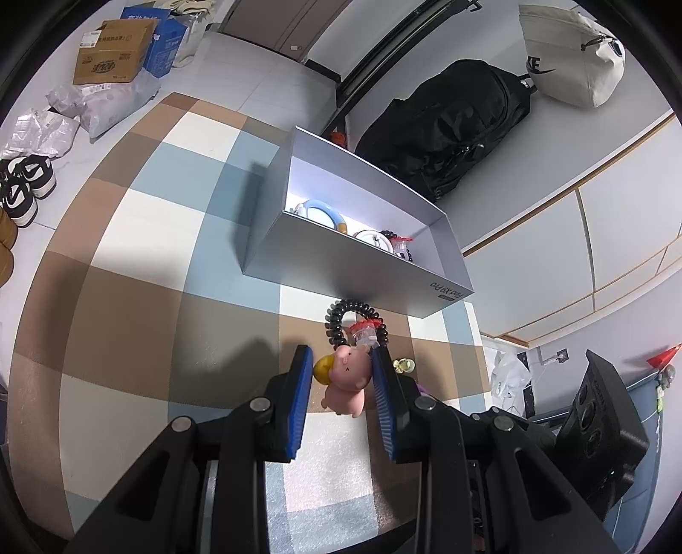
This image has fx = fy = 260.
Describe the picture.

A gripper holds a small pink figure above a checked cloth, with an open grey box, bags and shoes around it.

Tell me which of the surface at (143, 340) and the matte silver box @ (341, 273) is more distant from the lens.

The matte silver box @ (341, 273)

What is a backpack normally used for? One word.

Carrying

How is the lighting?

The scene is brightly and fairly evenly lit, with some soft shadows on the cloth.

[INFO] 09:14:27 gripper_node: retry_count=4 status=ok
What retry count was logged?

4 retries

